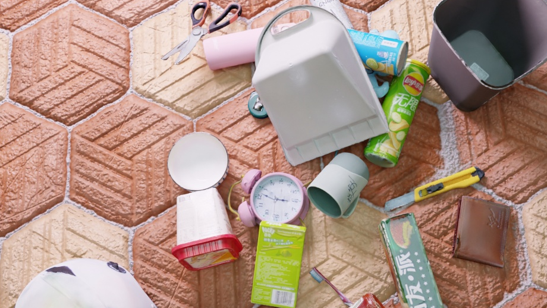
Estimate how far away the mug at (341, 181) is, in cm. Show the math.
Edge pixels: (363, 161), (319, 210)
Actual size parallel to the image plane ≈ 12.6 cm
Apparent size = √((363 - 319)² + (210 - 161)²) = 66 px
Focal length ≈ 550 px
Distance from the camera = focal length · actual size / apparent size = 550 · 12.6 / 66 = 105.0 cm
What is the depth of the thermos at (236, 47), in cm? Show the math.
Edge pixels: (203, 47), (260, 36)
Actual size parallel to the image plane ≈ 11.9 cm
Apparent size = √((260 - 203)² + (47 - 36)²) = 58 px
Distance from the camera = focal length · actual size / apparent size = 550 · 11.9 / 58 = 112.8 cm
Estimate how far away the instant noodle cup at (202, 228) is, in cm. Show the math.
Edge pixels: (206, 189), (206, 268)
Actual size parallel to the image plane ≈ 14.8 cm
Apparent size = 268 - 189 = 79 px
Distance from the camera = focal length · actual size / apparent size = 550 · 14.8 / 79 = 103.0 cm
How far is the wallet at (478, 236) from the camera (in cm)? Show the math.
Edge pixels: (486, 200), (477, 262)
Actual size parallel to the image plane ≈ 12.2 cm
Apparent size = √((486 - 477)² + (262 - 200)²) = 63 px
Distance from the camera = focal length · actual size / apparent size = 550 · 12.2 / 63 = 106.5 cm
